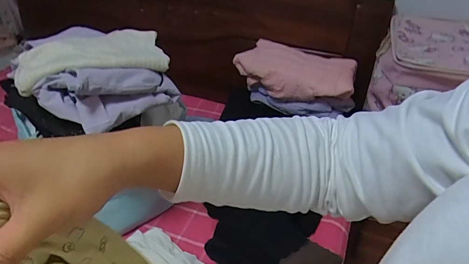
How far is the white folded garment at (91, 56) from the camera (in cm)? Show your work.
Edges: (14, 83), (168, 56)
Actual size ≈ 34.8 cm
Apparent size = √((168 − 14)² + (83 − 56)²) = 156 px
Focal length ≈ 340 px
Distance = focal length × actual size ÷ apparent size = 340 × 34.8 ÷ 156 = 75.8 cm
